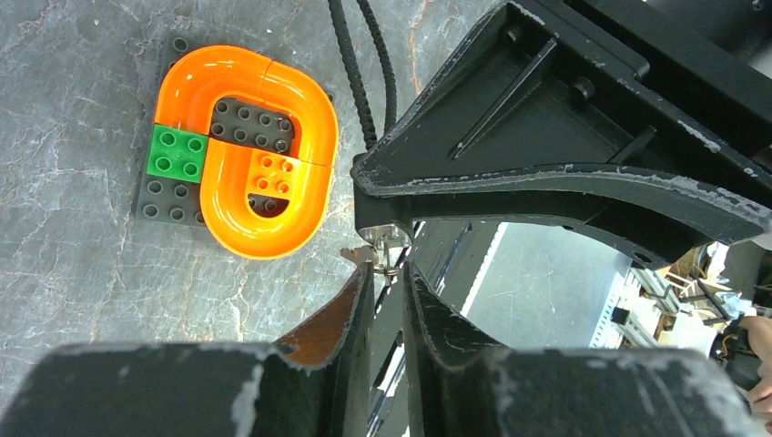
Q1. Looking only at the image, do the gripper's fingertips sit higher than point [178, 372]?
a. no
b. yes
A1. b

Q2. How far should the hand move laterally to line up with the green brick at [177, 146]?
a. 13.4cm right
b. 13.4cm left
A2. b

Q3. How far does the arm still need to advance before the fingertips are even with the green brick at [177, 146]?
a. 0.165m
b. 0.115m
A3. b

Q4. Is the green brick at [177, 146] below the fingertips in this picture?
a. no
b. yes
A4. a

